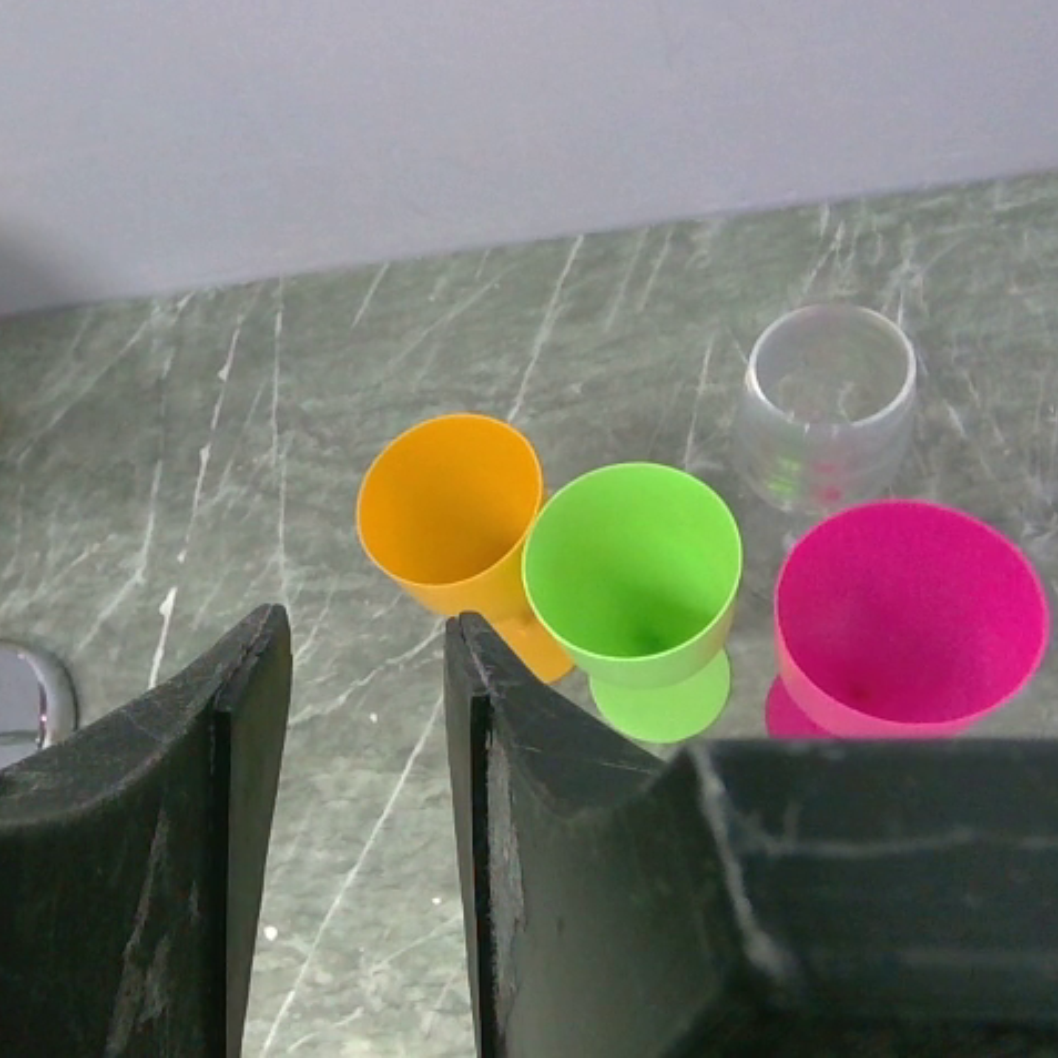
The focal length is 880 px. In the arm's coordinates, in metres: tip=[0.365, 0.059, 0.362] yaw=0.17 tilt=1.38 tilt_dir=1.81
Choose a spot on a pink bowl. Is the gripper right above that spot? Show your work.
Pink bowl: at (908, 608)
Going straight down, the gripper lands at: (624, 860)
Gap right in the image ≈ 0.134 m
Gap up in the image ≈ 0.075 m
Image right, in the arm's axes = (cos(yaw), sin(yaw)) = (cos(0.17), sin(0.17)) = (0.986, 0.169)
Image up, in the arm's axes = (-sin(yaw), cos(yaw)) = (-0.169, 0.986)
Move = gap right · image right + gap up · image up = 0.134 · (0.986, 0.169) + 0.075 · (-0.169, 0.986) = (0.119, 0.097) m
Target = tip + move = (0.365, 0.059) + (0.119, 0.097) = (0.484, 0.156) m
Distance to move = √(0.119² + 0.097²) = 0.154 m
Lined up (within 0.02 m)? 0.154 ≥ 0.02, so no
